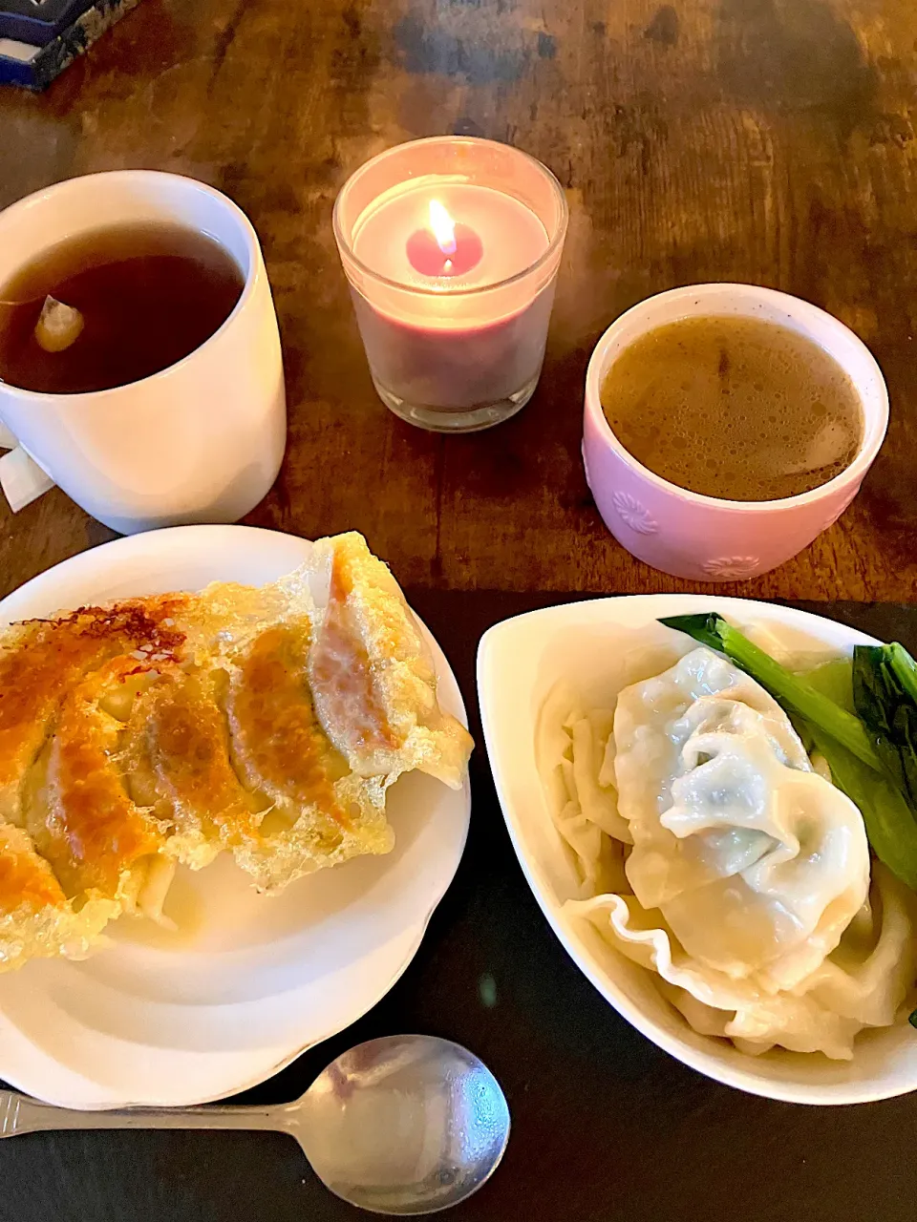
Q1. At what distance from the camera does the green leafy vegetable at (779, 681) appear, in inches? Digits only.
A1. 12.9

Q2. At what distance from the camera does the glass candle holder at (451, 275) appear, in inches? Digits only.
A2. 16.0

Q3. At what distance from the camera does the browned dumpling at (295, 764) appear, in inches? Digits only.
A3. 13.2

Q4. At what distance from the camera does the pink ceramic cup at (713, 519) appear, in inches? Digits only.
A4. 14.1

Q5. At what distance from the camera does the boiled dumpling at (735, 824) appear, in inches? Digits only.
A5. 12.4

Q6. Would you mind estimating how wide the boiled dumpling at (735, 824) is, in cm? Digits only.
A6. 5.2

